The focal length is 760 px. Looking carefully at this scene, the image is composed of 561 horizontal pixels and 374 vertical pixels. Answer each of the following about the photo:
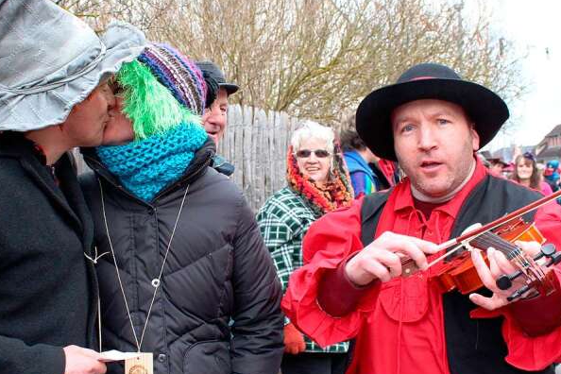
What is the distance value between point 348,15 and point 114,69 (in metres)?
12.5

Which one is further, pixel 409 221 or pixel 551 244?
pixel 409 221

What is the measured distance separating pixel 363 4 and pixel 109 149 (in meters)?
12.8

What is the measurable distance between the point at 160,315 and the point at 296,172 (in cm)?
199

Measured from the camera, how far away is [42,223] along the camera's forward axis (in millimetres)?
1977

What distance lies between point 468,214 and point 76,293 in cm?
115

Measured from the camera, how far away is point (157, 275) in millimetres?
2386

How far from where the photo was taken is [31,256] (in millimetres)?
1945

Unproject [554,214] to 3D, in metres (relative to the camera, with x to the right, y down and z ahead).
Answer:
(0.78, 0.08, 2.22)

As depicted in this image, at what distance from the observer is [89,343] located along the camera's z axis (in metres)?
2.15

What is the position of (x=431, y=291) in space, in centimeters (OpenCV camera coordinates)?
(44, 30, 225)

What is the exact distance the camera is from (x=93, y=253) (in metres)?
2.34

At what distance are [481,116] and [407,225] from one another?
40 centimetres

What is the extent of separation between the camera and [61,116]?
1.99 metres

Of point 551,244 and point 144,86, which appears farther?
point 144,86

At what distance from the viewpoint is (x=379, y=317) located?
2.35m

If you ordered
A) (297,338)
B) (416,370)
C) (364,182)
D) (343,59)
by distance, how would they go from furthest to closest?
(343,59) > (364,182) > (297,338) > (416,370)

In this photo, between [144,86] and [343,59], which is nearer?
[144,86]

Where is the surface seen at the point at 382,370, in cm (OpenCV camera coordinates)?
(30, 55, 231)

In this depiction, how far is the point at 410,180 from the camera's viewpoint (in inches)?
96.4

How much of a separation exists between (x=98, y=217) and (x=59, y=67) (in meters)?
0.57

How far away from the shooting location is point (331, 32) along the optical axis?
45.3ft

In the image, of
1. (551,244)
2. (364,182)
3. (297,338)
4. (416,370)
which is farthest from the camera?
(364,182)
